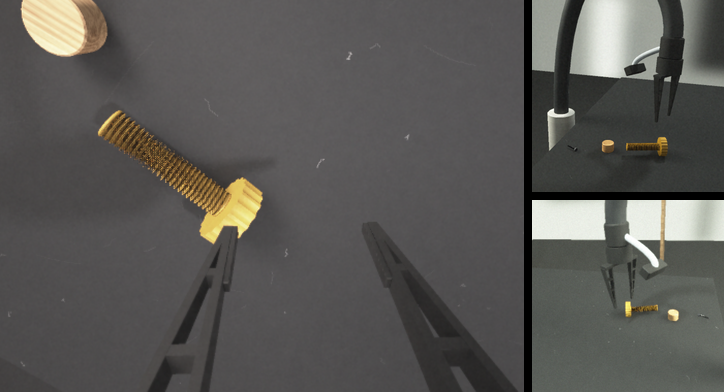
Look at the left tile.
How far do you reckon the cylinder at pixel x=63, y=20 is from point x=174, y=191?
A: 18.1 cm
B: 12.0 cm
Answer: B
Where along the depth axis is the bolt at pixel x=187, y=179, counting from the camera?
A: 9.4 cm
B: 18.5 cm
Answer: B
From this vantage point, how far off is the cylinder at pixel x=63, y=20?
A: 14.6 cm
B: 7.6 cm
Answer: A
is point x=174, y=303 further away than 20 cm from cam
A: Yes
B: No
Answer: A
